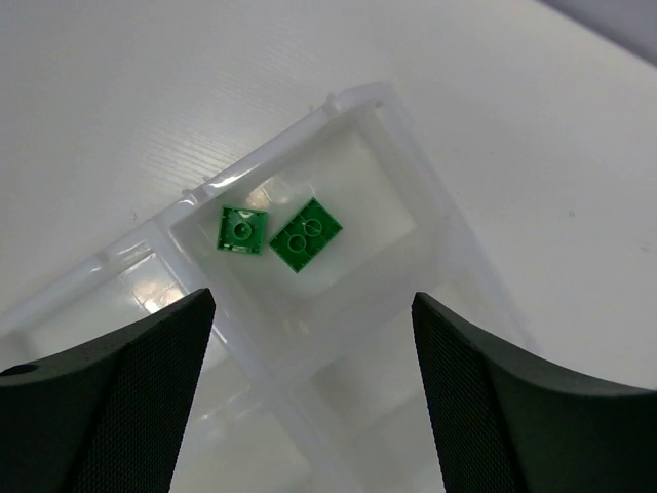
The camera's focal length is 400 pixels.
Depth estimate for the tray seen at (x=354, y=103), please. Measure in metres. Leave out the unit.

0.241

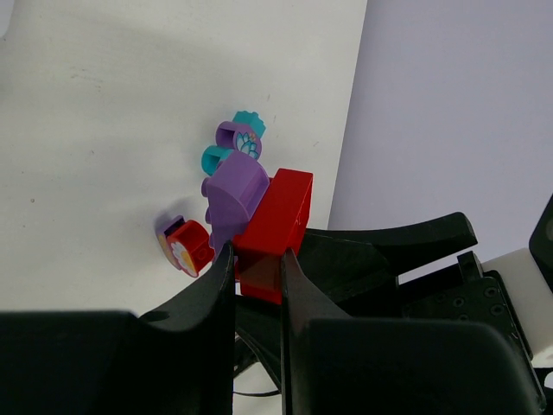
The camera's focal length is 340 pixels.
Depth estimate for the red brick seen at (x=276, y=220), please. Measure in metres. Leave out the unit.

0.149

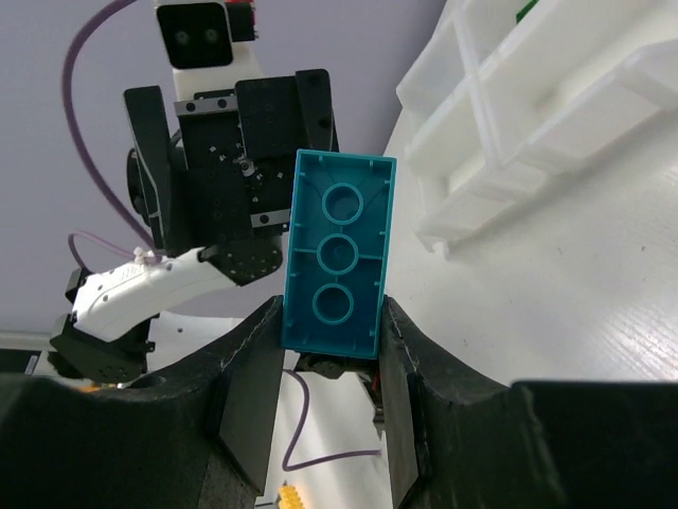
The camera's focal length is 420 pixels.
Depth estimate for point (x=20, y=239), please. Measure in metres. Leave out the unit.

0.706

